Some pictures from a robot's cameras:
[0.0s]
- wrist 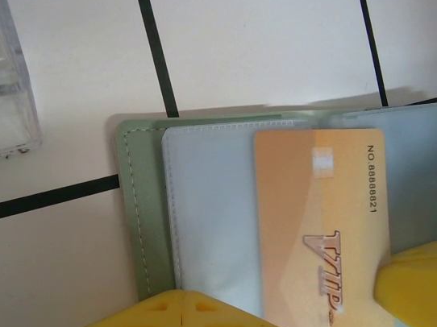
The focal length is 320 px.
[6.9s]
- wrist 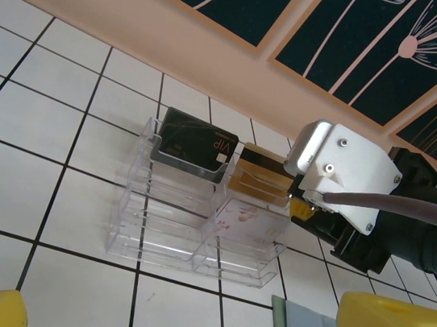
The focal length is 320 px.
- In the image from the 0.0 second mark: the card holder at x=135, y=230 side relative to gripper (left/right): left
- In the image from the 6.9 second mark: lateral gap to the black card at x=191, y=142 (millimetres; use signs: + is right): 11
